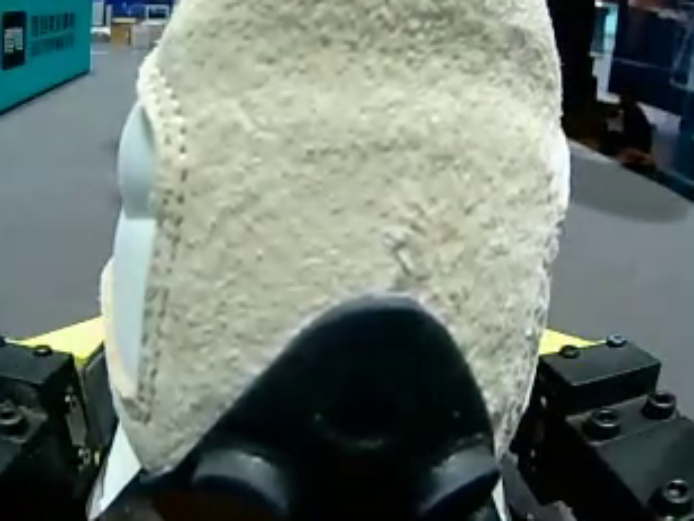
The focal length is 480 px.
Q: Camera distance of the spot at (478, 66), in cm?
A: 5.6 cm.
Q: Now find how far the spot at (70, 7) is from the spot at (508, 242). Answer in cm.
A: 62.5 cm.
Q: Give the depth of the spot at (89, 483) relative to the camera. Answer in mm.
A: 75 mm.
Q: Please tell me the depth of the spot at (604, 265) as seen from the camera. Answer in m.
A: 0.227 m.
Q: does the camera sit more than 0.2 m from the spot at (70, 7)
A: Yep.
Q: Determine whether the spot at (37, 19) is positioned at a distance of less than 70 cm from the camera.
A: Yep.
